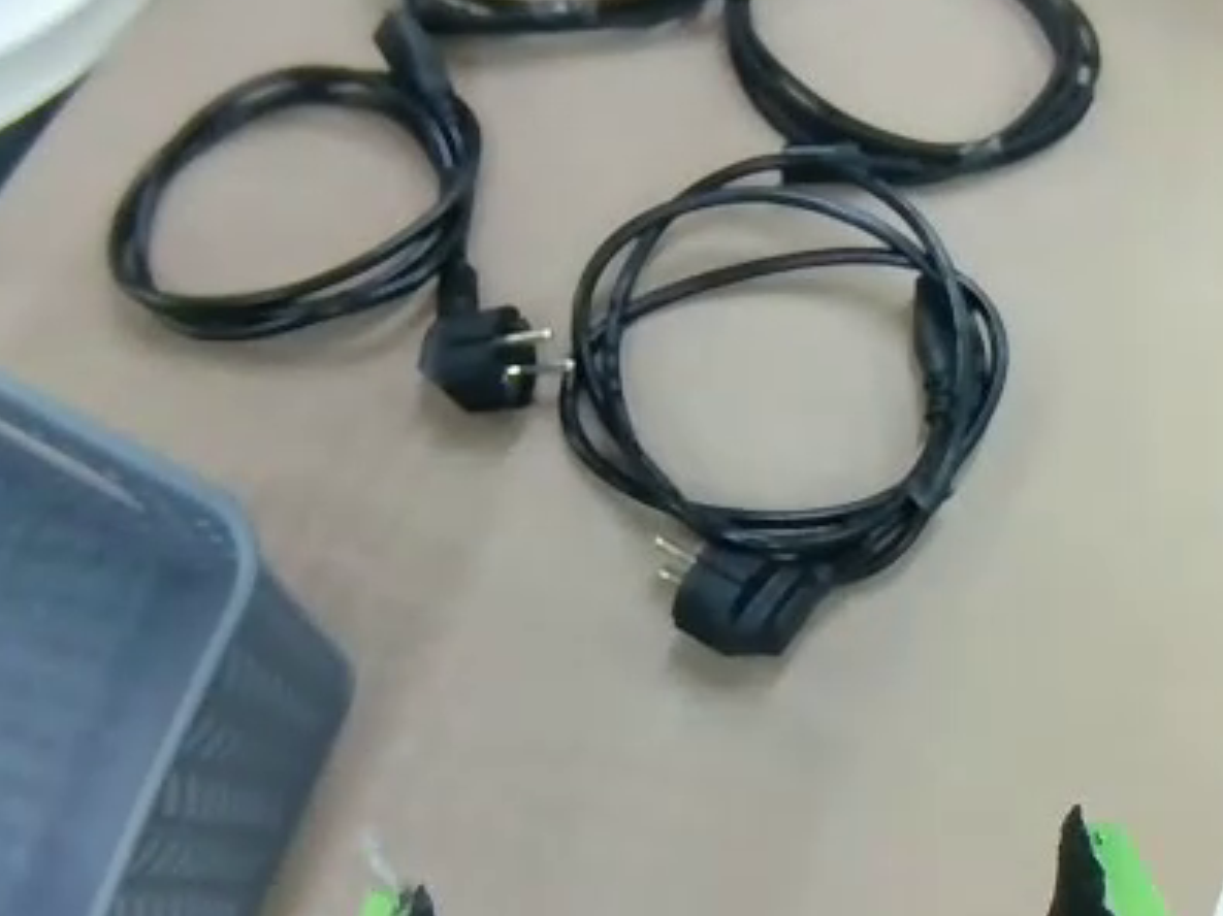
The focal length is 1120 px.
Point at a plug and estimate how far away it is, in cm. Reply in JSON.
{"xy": [744, 601], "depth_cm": 35.9}
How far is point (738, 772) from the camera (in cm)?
37.3
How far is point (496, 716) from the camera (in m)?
0.372
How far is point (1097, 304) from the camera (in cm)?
43.2
